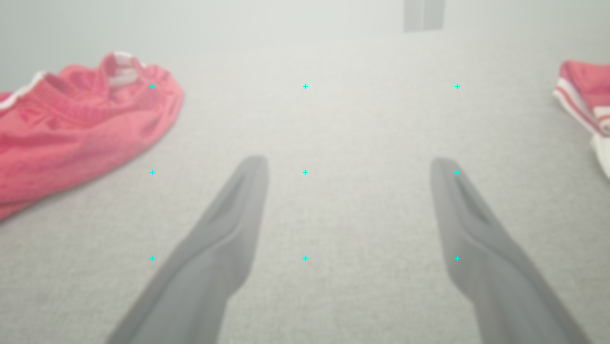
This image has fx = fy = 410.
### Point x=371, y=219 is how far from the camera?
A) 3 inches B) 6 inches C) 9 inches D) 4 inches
C) 9 inches

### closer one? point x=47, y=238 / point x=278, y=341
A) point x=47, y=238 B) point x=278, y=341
B) point x=278, y=341

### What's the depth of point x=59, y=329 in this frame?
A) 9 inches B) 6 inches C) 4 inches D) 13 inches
A) 9 inches

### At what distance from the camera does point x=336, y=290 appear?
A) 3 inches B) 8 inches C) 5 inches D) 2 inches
B) 8 inches

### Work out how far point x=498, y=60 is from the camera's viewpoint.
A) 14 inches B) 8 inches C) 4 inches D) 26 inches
A) 14 inches

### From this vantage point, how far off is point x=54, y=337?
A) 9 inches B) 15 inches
A) 9 inches

